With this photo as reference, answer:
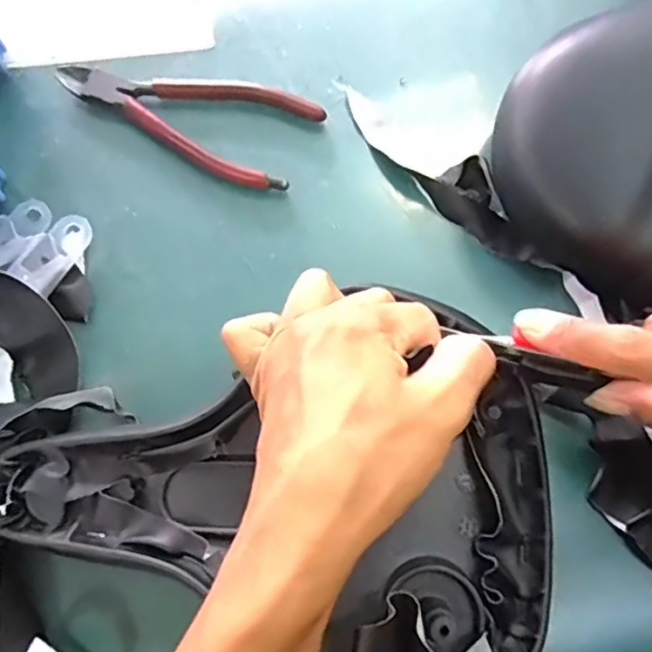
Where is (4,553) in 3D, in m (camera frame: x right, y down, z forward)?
(-0.154, 0.110, 0.277)

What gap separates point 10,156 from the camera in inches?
13.79

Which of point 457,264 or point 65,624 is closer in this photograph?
point 65,624

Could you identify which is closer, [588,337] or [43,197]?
[588,337]

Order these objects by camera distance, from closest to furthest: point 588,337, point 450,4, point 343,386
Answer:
point 343,386, point 588,337, point 450,4

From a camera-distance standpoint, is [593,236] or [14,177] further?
[14,177]

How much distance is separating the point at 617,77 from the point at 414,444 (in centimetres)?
21.9

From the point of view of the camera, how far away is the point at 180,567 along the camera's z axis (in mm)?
241

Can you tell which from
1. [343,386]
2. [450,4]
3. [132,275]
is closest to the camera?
[343,386]

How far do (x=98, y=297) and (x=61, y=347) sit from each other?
3.4cm

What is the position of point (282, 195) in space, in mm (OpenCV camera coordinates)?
(-25, -76, 348)

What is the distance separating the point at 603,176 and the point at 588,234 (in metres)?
0.029

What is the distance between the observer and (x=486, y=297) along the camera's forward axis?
336mm

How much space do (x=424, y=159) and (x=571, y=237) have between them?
3.83 inches

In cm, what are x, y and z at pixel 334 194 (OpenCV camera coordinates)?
(0.5, -7.7, 34.9)

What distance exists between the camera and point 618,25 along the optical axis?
0.289 meters

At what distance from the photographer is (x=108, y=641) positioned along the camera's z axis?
0.922ft

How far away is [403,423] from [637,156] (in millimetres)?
202

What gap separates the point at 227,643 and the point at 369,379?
0.296 feet

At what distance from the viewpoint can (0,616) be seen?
267mm

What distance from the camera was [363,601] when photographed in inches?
9.79

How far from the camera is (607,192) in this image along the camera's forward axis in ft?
0.974

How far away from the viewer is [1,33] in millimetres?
373
